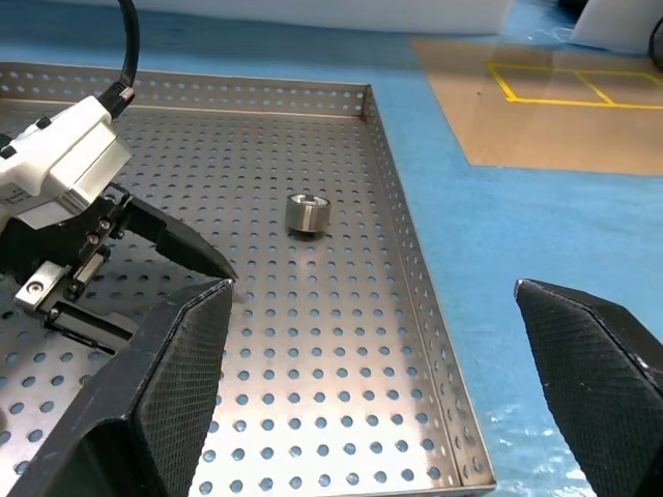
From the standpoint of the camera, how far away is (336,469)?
21.5 cm

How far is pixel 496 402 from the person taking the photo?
0.816 ft

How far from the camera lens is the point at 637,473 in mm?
62

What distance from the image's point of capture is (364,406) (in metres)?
0.241

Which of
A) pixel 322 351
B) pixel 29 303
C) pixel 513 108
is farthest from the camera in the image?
pixel 513 108

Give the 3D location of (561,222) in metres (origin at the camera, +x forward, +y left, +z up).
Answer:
(0.375, -0.218, 0.026)

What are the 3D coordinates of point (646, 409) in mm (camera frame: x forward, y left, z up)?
(62, -49, -24)

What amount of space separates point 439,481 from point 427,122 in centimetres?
38.6

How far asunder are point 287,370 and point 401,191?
173mm

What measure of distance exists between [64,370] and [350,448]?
0.171 metres

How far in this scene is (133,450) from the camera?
58 mm

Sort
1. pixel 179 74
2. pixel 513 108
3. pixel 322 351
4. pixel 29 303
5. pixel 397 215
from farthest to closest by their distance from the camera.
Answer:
pixel 513 108 > pixel 179 74 > pixel 397 215 > pixel 322 351 > pixel 29 303

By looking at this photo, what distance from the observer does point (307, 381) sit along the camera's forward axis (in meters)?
0.248

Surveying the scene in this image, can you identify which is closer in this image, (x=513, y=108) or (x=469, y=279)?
(x=469, y=279)

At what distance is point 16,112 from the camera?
0.414 metres

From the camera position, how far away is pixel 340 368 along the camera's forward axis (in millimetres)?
257

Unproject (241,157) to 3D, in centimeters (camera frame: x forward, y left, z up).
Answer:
(39.9, 8.2, 9.0)

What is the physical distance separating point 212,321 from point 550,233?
35.6 centimetres

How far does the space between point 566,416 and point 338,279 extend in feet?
0.753

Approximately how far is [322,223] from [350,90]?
0.685ft

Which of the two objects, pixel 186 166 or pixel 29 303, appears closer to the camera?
pixel 29 303

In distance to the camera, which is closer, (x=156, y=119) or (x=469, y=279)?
(x=469, y=279)

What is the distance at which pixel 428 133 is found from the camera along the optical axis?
0.465 meters
